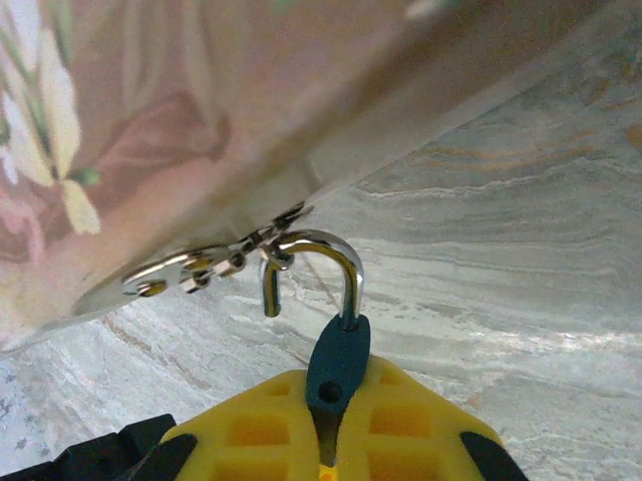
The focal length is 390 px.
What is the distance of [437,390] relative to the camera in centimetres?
13.0

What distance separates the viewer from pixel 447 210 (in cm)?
11.0

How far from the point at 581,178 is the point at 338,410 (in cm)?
7.5

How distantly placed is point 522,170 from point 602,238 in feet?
0.079

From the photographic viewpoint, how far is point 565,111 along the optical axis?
3.44 inches

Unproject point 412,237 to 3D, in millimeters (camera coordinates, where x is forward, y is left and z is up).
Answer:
(119, -27, 1)

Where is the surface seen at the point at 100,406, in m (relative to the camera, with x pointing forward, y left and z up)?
(0.331, 0.190, -0.142)

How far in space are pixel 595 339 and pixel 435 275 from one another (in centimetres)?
4.3

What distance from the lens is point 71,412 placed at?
38.7 cm

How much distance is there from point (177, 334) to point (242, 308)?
6.6cm

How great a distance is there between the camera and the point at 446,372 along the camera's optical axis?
0.126 meters

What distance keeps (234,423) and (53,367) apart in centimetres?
40.4

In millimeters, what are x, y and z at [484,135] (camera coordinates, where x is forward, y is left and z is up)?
(99, -41, 26)

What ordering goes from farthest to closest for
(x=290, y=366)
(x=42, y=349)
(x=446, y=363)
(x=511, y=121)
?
(x=42, y=349) > (x=290, y=366) > (x=446, y=363) > (x=511, y=121)

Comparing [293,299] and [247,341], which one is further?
[247,341]

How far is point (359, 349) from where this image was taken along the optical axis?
0.274 feet

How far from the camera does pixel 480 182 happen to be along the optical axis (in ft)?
0.336

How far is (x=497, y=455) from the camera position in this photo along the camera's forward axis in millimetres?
59

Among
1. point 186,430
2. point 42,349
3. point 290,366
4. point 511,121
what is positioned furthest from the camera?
point 42,349

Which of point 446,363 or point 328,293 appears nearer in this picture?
point 446,363

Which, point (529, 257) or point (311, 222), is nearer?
point (529, 257)

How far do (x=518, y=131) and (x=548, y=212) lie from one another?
0.021m

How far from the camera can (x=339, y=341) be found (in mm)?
84
